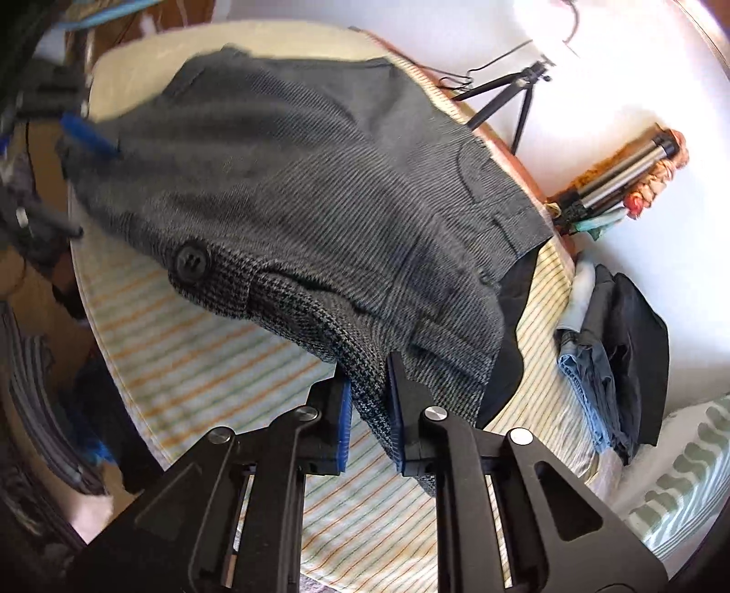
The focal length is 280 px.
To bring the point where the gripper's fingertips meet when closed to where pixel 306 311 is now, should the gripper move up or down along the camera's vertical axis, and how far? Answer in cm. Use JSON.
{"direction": "up", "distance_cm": 2.9}

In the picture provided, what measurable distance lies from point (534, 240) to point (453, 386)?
0.239m

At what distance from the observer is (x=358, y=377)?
0.337 ft

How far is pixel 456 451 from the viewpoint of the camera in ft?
0.202

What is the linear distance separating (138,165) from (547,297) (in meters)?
0.437

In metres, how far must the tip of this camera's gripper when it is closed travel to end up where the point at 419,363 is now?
0.052

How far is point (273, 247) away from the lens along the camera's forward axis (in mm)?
157

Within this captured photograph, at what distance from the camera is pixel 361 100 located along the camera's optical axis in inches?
10.50

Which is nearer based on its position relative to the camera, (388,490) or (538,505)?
(538,505)

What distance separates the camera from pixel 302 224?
17.1cm

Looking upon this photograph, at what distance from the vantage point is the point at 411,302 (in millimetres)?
180

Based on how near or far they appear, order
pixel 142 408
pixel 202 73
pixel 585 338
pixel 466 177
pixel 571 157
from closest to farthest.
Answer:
pixel 142 408
pixel 202 73
pixel 585 338
pixel 466 177
pixel 571 157

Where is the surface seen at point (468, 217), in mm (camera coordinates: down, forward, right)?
(-74, 264, 102)

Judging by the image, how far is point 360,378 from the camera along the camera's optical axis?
102 mm

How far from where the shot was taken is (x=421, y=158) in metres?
0.269

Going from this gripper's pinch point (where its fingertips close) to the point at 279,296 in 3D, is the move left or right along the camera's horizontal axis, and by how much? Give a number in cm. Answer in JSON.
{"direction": "left", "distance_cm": 3.7}

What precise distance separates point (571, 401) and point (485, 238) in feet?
0.738

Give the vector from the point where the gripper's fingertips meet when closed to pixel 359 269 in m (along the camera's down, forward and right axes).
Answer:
(-0.051, 0.047, -0.005)

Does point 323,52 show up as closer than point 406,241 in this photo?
No

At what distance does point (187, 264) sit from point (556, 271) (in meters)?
0.415

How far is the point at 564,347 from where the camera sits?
0.268m

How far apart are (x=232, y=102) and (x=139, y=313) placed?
182mm

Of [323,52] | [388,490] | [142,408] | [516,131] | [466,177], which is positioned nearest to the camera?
[142,408]

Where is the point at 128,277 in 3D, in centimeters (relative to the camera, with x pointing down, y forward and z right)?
(-0.9, 13.4, -15.0)

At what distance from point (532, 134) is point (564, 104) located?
0.319 feet

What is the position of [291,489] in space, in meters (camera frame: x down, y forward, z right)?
(0.044, 0.050, -0.016)
